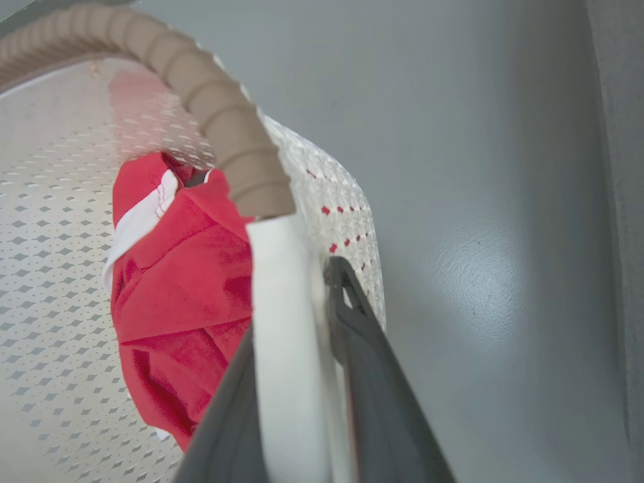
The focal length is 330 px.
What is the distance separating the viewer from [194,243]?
164mm

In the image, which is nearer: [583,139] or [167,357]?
[167,357]

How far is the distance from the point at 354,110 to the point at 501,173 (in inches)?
6.51

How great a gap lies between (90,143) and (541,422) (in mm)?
400

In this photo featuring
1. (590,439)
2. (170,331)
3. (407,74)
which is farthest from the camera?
(407,74)

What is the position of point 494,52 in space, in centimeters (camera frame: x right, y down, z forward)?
(17.0, -18.6, 32.6)

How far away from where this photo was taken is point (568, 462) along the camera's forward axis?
27.7 cm

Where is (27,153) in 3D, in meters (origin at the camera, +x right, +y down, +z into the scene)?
(-0.166, -0.050, 0.168)

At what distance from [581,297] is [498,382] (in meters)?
0.101

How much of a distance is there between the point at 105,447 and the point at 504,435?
12.90 inches

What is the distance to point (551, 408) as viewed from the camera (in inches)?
11.19

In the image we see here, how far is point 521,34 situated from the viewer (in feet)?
1.046

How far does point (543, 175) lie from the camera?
0.302 metres

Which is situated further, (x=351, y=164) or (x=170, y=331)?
(x=351, y=164)

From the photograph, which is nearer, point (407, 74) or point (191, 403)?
point (191, 403)

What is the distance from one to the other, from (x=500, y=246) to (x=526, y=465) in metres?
0.191

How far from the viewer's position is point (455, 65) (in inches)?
13.29

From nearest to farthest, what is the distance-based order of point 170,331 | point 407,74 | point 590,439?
point 170,331 → point 590,439 → point 407,74

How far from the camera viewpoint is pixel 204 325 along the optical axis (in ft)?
0.522

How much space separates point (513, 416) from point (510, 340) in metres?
0.066

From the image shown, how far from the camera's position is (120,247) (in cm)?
19.3

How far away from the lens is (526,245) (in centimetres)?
30.2

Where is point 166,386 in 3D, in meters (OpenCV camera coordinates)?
(-0.087, 0.081, 0.175)
